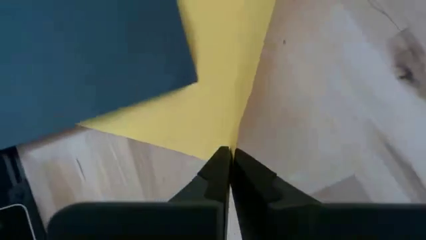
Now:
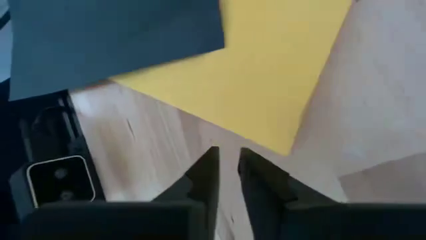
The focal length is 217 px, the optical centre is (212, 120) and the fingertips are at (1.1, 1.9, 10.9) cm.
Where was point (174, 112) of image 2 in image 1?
[126, 147]
